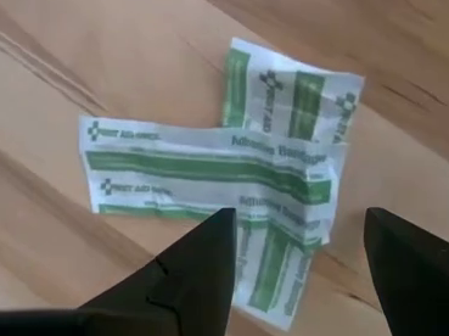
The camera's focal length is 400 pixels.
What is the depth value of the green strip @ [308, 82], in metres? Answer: 0.099 metres.
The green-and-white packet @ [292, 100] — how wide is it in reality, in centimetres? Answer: 2.1 centimetres.
